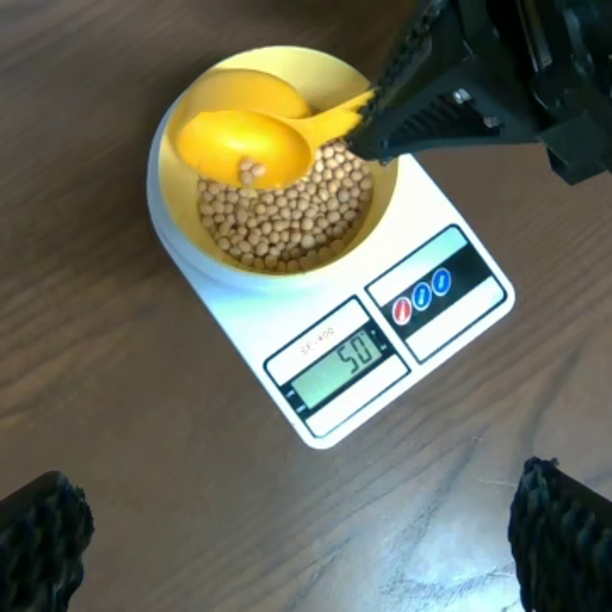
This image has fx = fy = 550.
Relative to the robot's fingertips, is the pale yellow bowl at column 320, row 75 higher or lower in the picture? higher
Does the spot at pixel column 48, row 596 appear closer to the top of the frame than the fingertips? no
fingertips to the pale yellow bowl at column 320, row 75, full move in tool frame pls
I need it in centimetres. 1.1 cm right, 5.4 cm up, 24.2 cm forward
